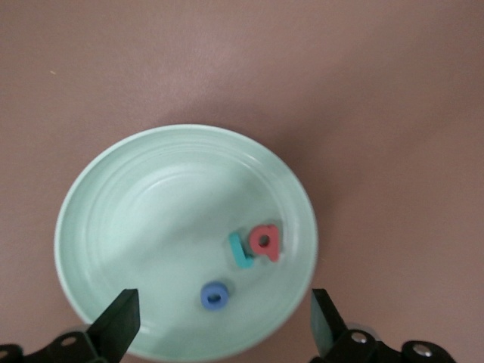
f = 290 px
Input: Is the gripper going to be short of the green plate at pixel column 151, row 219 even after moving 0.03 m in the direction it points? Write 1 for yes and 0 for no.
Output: 1
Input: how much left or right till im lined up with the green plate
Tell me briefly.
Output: 0.064 m to the left.
